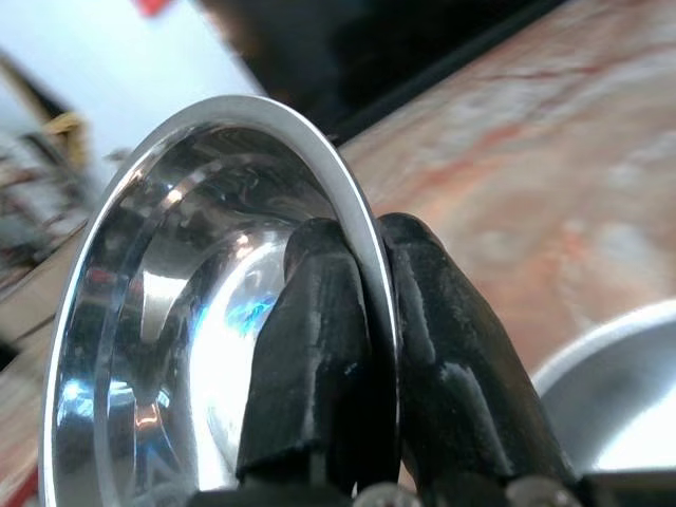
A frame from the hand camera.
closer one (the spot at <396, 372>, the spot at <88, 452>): spot at <396, 372>
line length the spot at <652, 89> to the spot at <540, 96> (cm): 14.4
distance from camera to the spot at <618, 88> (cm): 40.2
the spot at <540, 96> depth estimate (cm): 49.9
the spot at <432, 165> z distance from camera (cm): 54.7
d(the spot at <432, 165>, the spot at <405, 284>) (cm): 50.6
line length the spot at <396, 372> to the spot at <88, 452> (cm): 13.5
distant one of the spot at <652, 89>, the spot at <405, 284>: spot at <652, 89>
